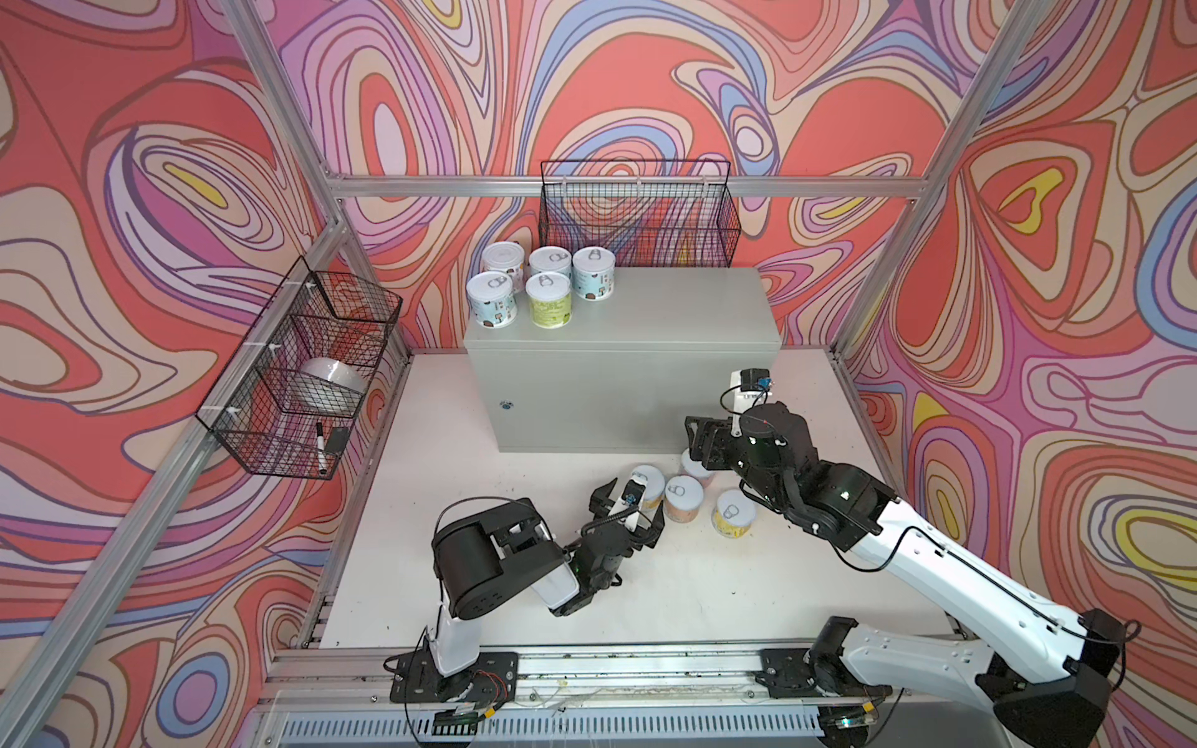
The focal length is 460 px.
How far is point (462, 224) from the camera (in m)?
1.000
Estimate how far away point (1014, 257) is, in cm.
74.8
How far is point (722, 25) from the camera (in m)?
0.758
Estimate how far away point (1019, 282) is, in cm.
73.4
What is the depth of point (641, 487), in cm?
76.7
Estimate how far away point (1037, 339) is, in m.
0.706
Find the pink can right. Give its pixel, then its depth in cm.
(690, 466), 95.0 cm
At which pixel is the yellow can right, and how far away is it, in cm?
(733, 515), 87.9 cm
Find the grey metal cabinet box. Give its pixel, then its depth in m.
(676, 330), 0.785 m
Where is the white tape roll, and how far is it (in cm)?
(325, 383), 70.7 cm
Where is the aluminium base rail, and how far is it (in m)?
(390, 695), 0.726 m
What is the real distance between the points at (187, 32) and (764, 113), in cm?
89.9
